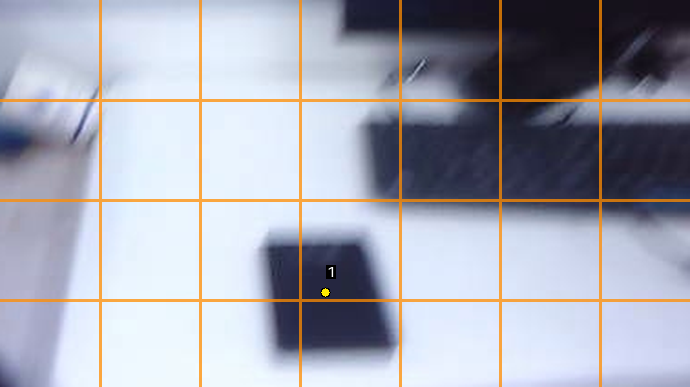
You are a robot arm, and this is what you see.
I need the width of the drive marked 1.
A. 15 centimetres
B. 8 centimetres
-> B
